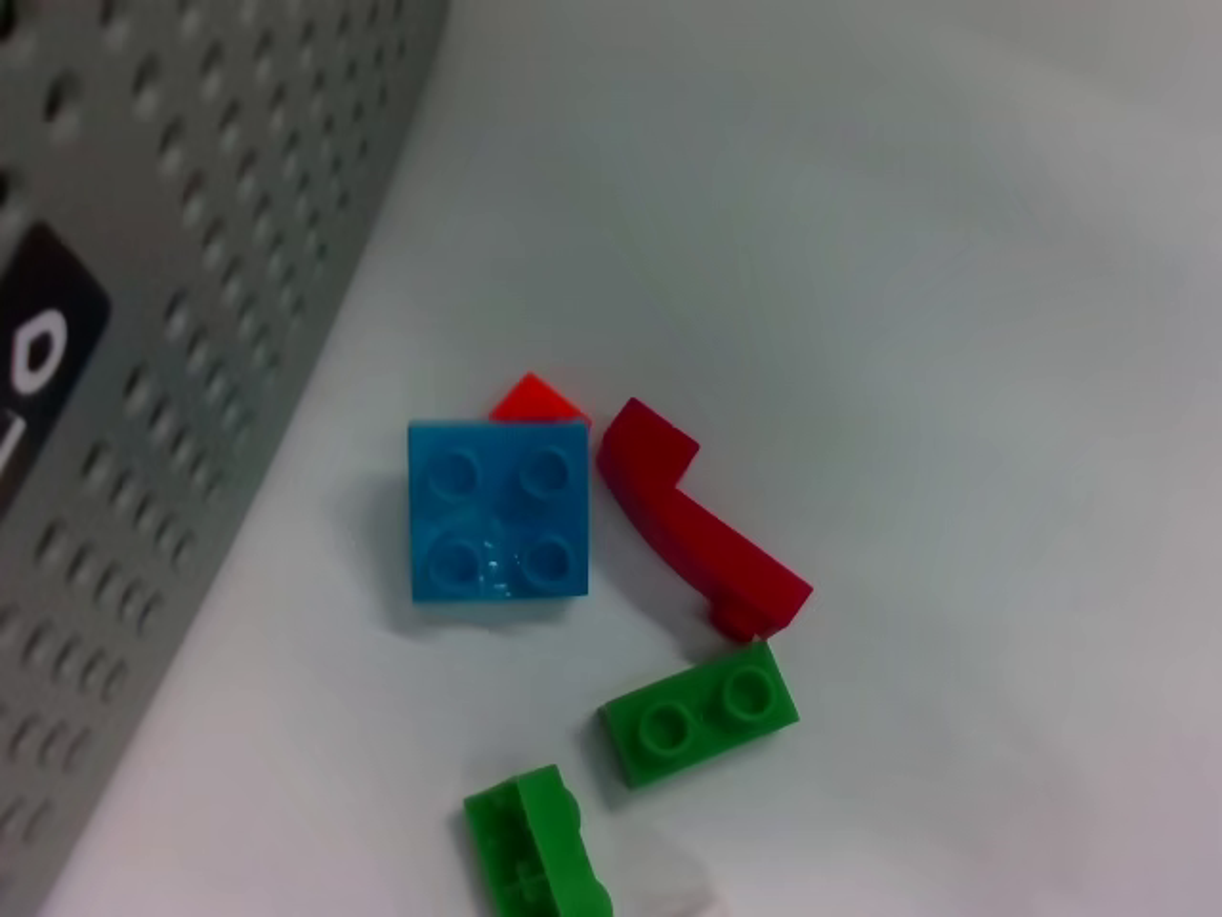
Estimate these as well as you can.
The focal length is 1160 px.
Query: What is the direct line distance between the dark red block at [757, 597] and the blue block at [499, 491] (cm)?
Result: That's roughly 4.8 cm.
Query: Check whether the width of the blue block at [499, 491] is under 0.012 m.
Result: nope
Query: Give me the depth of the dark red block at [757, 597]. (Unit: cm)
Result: The dark red block at [757, 597] sits about 20.2 cm away.
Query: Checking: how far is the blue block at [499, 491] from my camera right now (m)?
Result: I'd say 0.198 m.
